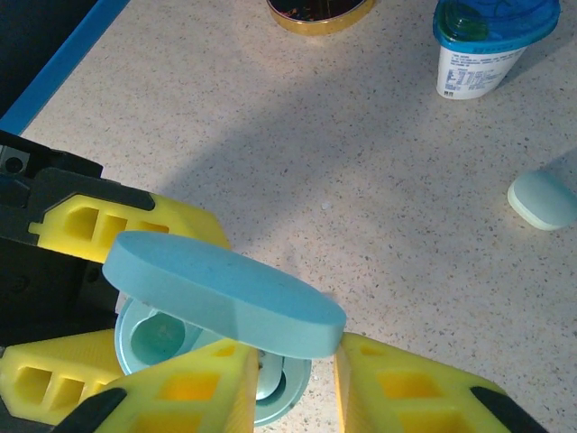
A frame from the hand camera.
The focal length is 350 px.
The point at (461, 219) or the point at (411, 72): which one is farther away from the camera?
The point at (411, 72)
The point at (42, 397) or the point at (224, 48): which one is farther away from the camera?
The point at (224, 48)
The point at (244, 69) or the point at (76, 402): which one is farther away from the camera?
The point at (244, 69)
Quick one: depth of the point at (342, 93)? No need to be exact.
426 mm
distance the point at (244, 69) and the point at (461, 219)
No need to be exact.
328 mm
Say how far the point at (224, 48) is from the point at (411, 72). No need to be exact.
253 mm
How much distance lies between the point at (342, 93) and the point at (76, 402), point to point? No need to be exact.
402 mm
